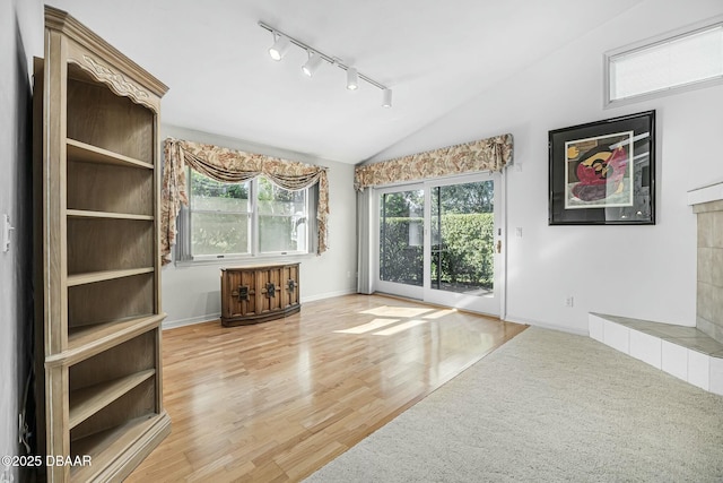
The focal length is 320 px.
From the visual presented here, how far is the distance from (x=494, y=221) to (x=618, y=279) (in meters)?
1.46

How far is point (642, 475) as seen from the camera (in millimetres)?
1464

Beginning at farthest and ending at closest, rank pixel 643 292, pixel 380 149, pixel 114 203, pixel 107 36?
pixel 380 149 → pixel 643 292 → pixel 107 36 → pixel 114 203

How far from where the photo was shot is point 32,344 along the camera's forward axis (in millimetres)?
1423

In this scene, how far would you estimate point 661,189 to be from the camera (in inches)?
120

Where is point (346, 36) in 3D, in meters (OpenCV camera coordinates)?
(-0.13, -1.80, 2.83)

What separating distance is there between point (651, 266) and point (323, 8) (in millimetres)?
3755

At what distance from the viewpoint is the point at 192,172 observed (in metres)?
4.03

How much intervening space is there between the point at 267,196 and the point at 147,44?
7.91 ft

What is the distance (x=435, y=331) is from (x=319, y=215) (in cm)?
266

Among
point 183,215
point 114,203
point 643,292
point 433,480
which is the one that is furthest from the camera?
point 183,215

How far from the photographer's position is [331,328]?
12.4ft

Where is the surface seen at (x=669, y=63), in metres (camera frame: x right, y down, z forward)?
(2.92, -1.68, 3.05)

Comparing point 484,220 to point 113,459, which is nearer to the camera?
point 113,459

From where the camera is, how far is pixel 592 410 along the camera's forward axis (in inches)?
79.0

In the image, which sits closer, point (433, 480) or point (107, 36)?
point (433, 480)

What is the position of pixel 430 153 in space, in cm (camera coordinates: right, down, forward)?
(103, -131, 479)

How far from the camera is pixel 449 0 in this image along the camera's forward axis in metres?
2.59

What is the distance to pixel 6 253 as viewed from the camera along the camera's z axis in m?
1.04

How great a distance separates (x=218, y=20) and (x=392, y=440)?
10.1 feet

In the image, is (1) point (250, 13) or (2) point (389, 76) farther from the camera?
(2) point (389, 76)

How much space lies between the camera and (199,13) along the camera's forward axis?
2328mm

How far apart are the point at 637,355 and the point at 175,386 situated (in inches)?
148
